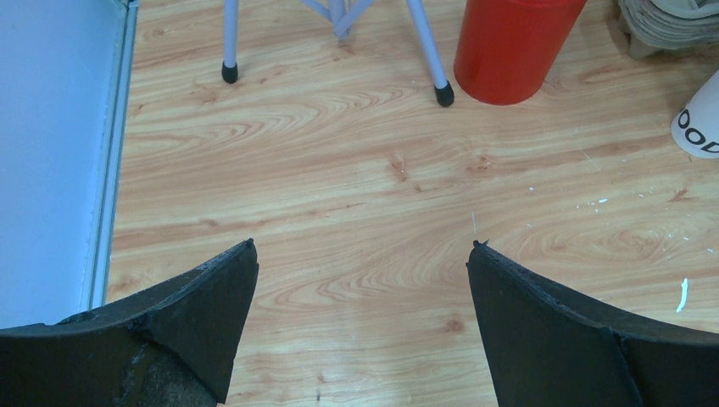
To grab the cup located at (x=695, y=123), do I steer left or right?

right

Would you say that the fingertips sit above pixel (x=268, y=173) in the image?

no

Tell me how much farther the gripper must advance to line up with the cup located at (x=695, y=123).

around 20.4 centimeters

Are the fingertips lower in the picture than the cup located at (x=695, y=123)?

yes

